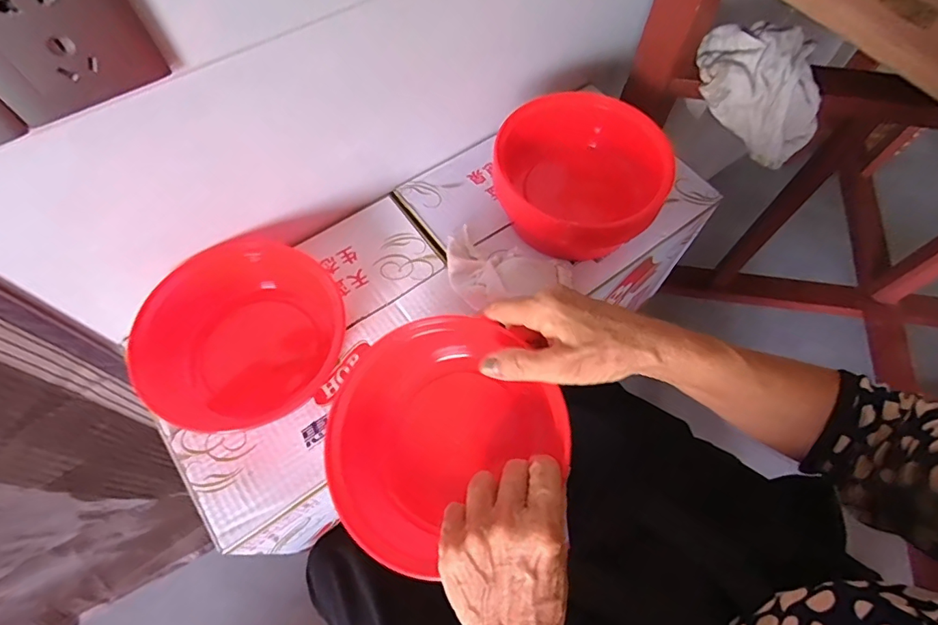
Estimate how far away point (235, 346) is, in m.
0.402
